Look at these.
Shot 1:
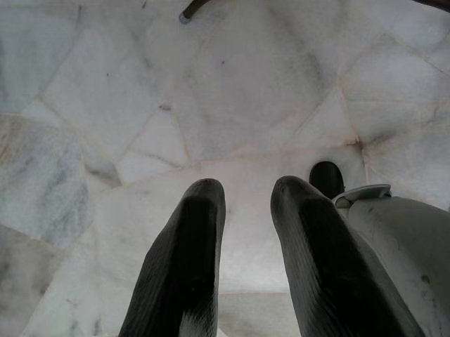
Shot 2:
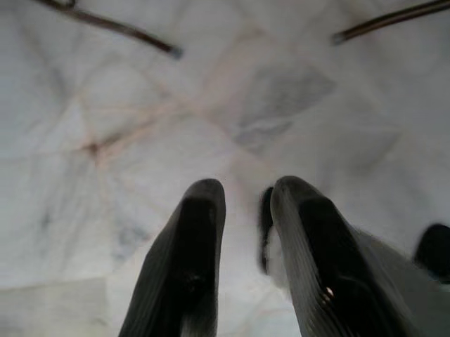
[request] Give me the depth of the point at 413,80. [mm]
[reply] Looks like 826 millimeters.
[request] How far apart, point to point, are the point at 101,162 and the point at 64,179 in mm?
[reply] Looks like 113 millimeters.
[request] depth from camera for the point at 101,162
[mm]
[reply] I'd estimate 700 millimeters.
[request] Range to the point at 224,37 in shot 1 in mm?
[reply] I'd say 679 millimeters.
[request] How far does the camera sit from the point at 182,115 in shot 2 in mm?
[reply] It's about 681 millimeters away.
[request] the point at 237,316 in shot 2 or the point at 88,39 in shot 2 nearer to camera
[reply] The point at 237,316 in shot 2, by the look of it.
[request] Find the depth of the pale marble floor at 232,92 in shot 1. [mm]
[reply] Approximately 674 millimeters.
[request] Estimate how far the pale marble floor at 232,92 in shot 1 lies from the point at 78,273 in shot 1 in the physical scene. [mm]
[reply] Looks like 635 millimeters.
